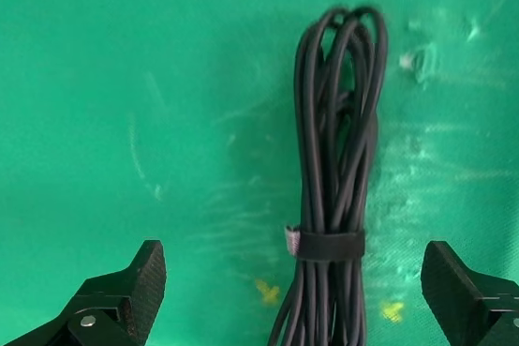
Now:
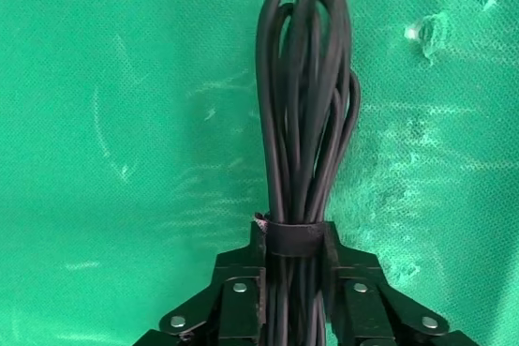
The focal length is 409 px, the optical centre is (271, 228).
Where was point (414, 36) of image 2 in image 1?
[407, 64]
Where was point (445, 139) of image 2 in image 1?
[440, 153]
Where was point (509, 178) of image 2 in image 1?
[499, 186]
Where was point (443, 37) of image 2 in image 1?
[433, 64]
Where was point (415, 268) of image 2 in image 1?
[419, 269]
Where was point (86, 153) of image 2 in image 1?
[124, 175]
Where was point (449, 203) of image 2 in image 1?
[446, 209]
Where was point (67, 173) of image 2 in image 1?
[108, 194]
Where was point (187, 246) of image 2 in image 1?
[214, 254]
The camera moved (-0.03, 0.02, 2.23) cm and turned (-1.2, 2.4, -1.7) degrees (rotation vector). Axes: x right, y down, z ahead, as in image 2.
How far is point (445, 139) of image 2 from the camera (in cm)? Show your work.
Same point in image 1: (440, 153)
Lens distortion: small
With the camera's turn undone = (440, 153) rotated by (1.2, -2.4, 1.7) degrees = (423, 150)
Shift in x = 423 - 445 = -22 px
Pixels from centre = 423 - 271 = 152 px
Depth = (focal length · move right - pixels from centre · move ahead) / shift = (409 · (-0.03) - 152 · 2.23) / (-22) = (-12.27 - 338.96) / (-22) = -351.23 / (-22) = 16.0 cm
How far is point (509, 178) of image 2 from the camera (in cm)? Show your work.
Same point in image 1: (499, 186)
Lens distortion: small
With the camera's turn undone = (499, 186) rotated by (1.2, -2.4, 1.7) degrees = (479, 185)
Shift in x = 479 - 509 = -30 px
Pixels from centre = 479 - 271 = 208 px
Depth = (focal length · move right - pixels from centre · move ahead) / shift = (409 · (-0.03) - 208 · 2.23) / (-30) = (-12.27 - 463.84) / (-30) = -476.11 / (-30) = 15.9 cm
